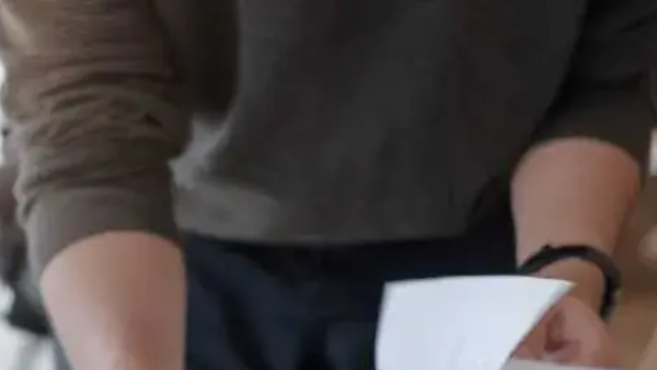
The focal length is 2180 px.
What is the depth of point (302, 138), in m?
1.63
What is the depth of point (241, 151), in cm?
164.3
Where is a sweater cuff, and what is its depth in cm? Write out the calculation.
Location: (96, 216)
Opposite edges: (28, 231), (171, 200)
Size in pixels = sqrt((171 - 28)^2 + (231 - 200)^2) = 146 px
Physical size: about 10.3 cm
Depth = focal length * physical size / size in pixels = 2180 * 10.3 / 146 = 153.8 cm
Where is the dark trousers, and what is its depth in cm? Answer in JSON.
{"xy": [309, 351], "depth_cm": 169.3}
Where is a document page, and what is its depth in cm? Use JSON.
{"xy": [460, 363], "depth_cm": 123.3}
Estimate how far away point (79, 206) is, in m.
1.52
